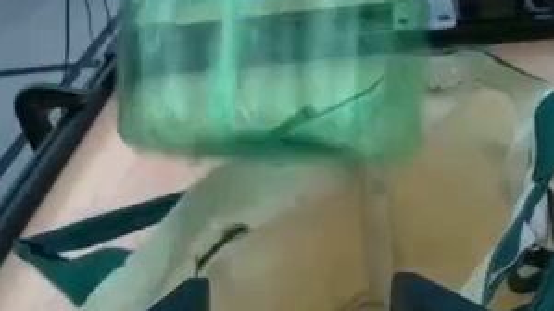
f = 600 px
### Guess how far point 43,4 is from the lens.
Point 43,4 sits 325.6 cm from the camera.

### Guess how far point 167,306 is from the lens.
Point 167,306 sits 8.9 cm from the camera.

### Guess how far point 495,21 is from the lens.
Point 495,21 sits 55.2 cm from the camera.

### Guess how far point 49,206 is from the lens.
Point 49,206 sits 46.5 cm from the camera.

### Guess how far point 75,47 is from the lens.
Point 75,47 sits 271.2 cm from the camera.

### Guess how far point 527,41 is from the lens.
Point 527,41 sits 54.0 cm from the camera.

